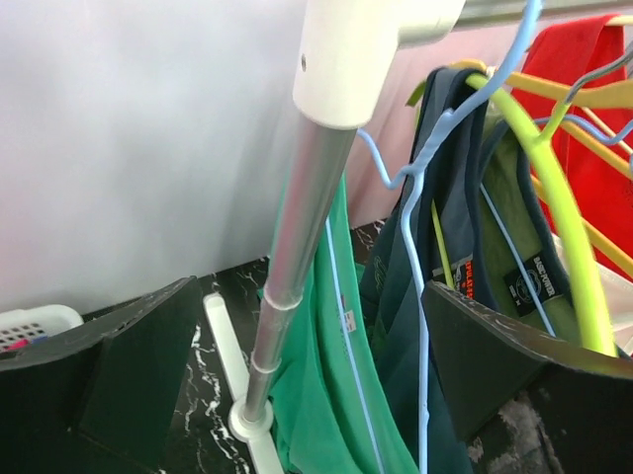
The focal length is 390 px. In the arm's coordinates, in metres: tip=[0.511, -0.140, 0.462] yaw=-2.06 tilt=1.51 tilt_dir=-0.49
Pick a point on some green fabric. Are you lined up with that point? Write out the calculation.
Green fabric: pixel (321, 434)
Spot straight below the gripper: (264, 454)
Offset right in the image ≈ 0.049 m
Offset up in the image ≈ -0.001 m
Image right, in the arm's axes = (cos(yaw), sin(yaw)) = (cos(-2.06), sin(-2.06)) = (-0.470, -0.883)
Image up, in the arm's axes = (-sin(yaw), cos(yaw)) = (0.883, -0.470)
Move = offset right * image right + offset up * image up = 0.049 * (-0.470, -0.883) + (-0.001) * (0.883, -0.470) = (-0.024, -0.043) m
New position = tip + move = (0.511, -0.140) + (-0.024, -0.043) = (0.487, -0.183) m
Distance to move = sqrt((-0.024)^2 + (-0.043)^2) = 0.049 m
Lined up (within 0.02 m)? 0.049 >= 0.02, so no
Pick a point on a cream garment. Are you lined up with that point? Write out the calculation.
Cream garment: pixel (611, 280)
Spot straight below the gripper: (264, 454)
Offset right in the image ≈ 0.303 m
Offset up in the image ≈ 0.115 m
Image right, in the arm's axes = (cos(yaw), sin(yaw)) = (cos(-2.06), sin(-2.06)) = (-0.470, -0.883)
Image up, in the arm's axes = (-sin(yaw), cos(yaw)) = (0.883, -0.470)
Move = offset right * image right + offset up * image up = 0.303 * (-0.470, -0.883) + 0.115 * (0.883, -0.470) = (-0.041, -0.322) m
New position = tip + move = (0.511, -0.140) + (-0.041, -0.322) = (0.470, -0.462) m
Distance to move = sqrt((-0.041)^2 + (-0.322)^2) = 0.325 m
Lined up (within 0.02 m)? 0.325 >= 0.02, so no
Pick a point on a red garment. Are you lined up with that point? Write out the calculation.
Red garment: pixel (568, 49)
Spot straight below the gripper: (264, 454)
Offset right in the image ≈ 0.278 m
Offset up in the image ≈ 0.343 m
Image right, in the arm's axes = (cos(yaw), sin(yaw)) = (cos(-2.06), sin(-2.06)) = (-0.470, -0.883)
Image up, in the arm's axes = (-sin(yaw), cos(yaw)) = (0.883, -0.470)
Move = offset right * image right + offset up * image up = 0.278 * (-0.470, -0.883) + 0.343 * (0.883, -0.470) = (0.172, -0.407) m
New position = tip + move = (0.511, -0.140) + (0.172, -0.407) = (0.683, -0.547) m
Distance to move = sqrt(0.172^2 + (-0.407)^2) = 0.442 m
Lined up (within 0.02 m)? 0.442 >= 0.02, so no
